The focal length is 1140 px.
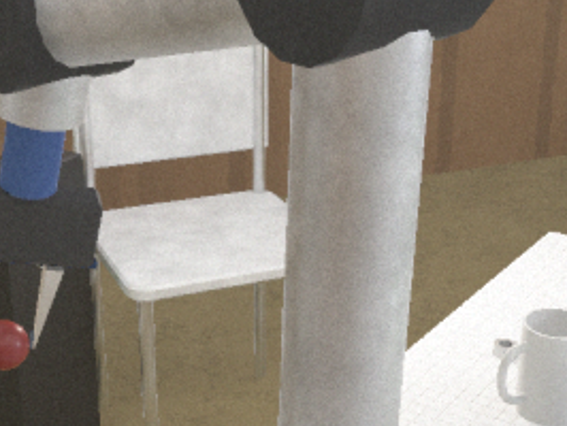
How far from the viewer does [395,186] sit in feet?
1.832

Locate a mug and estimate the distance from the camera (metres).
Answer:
[551, 367], 1.117 metres

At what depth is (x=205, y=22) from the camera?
615 mm

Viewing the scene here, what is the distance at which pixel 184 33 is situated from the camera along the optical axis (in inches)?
25.18

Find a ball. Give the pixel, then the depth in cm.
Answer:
(3,346), 91.4 cm

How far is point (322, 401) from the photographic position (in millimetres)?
602
